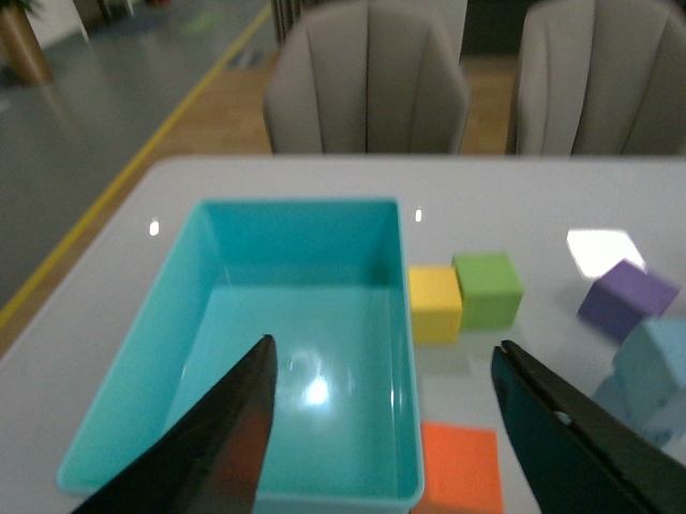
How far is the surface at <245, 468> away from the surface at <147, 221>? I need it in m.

0.660 m

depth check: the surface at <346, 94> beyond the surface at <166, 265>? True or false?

true

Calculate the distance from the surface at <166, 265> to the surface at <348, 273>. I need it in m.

0.220 m

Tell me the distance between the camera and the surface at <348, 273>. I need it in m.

0.542 m

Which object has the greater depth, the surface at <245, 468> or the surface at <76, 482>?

the surface at <76, 482>

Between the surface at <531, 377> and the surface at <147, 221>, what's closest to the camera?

the surface at <531, 377>

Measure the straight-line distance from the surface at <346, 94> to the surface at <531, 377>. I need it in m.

0.935 m

